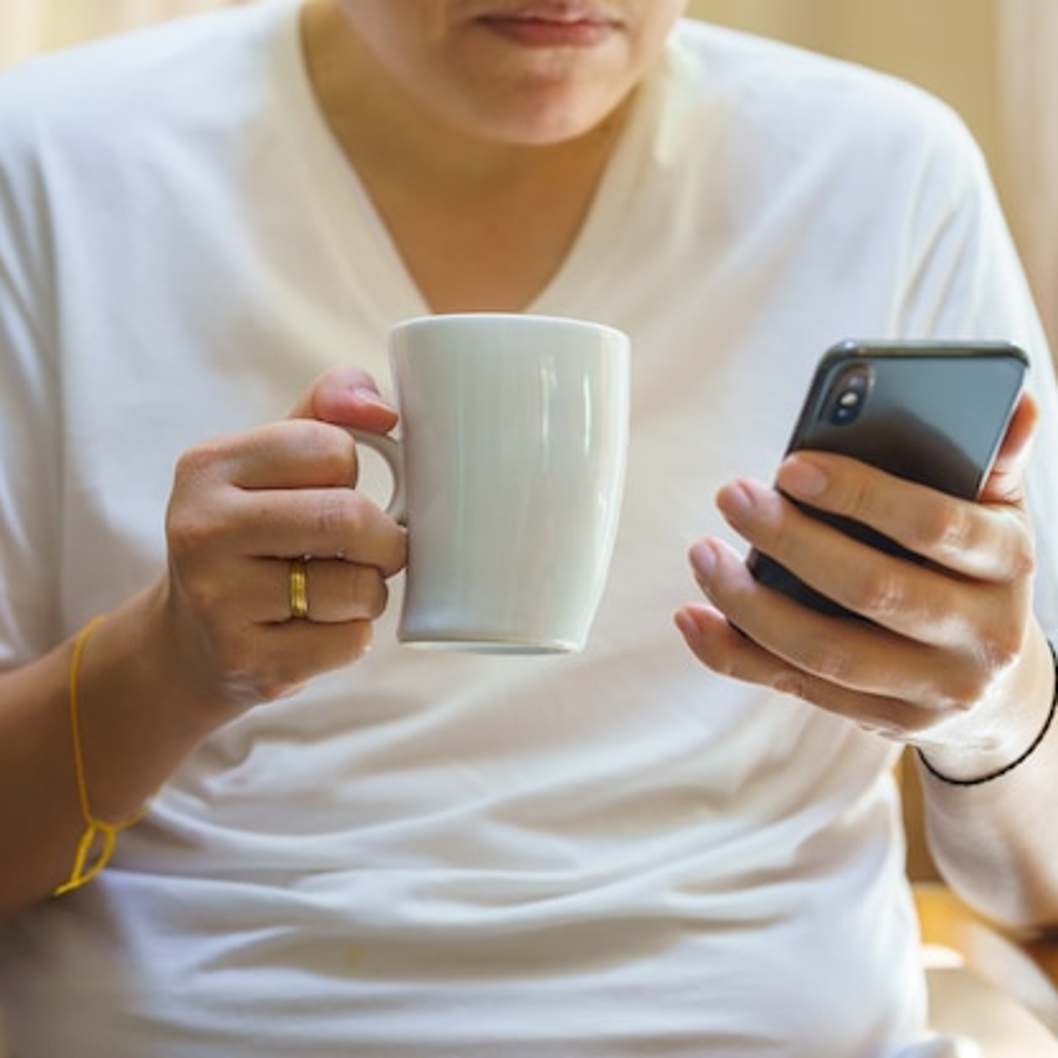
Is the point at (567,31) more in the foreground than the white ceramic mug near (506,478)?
No.
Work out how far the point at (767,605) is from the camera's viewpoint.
Around 98.1cm.
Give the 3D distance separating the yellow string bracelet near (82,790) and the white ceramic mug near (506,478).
Around 25.3cm.
